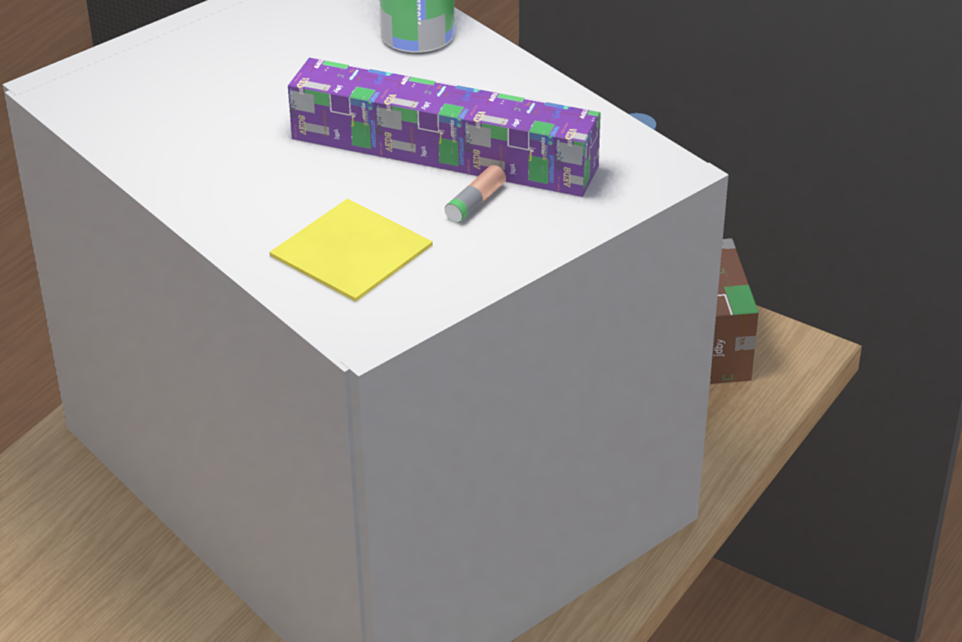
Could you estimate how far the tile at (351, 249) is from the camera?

4.1 feet

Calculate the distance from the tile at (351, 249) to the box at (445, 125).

0.4 feet

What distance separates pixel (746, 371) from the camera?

5.3 feet

